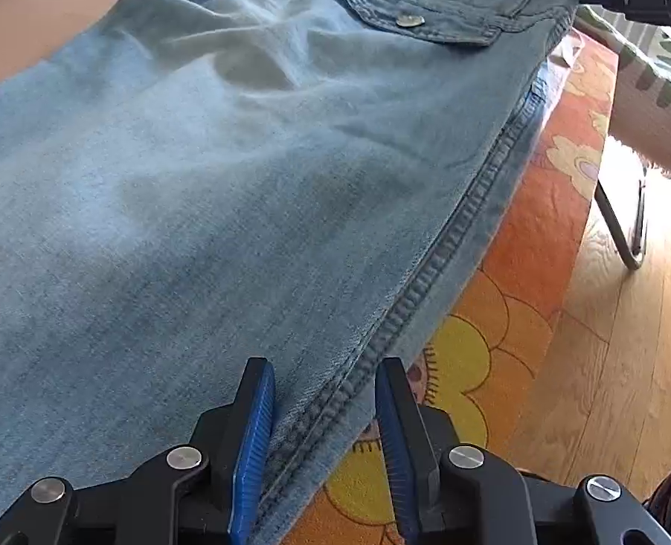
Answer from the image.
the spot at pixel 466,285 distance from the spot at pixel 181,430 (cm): 12
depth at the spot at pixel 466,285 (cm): 18
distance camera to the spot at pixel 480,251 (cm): 19
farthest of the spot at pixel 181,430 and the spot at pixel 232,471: spot at pixel 181,430
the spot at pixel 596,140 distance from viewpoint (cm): 30
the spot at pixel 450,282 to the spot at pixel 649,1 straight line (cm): 27
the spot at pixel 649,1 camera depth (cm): 23
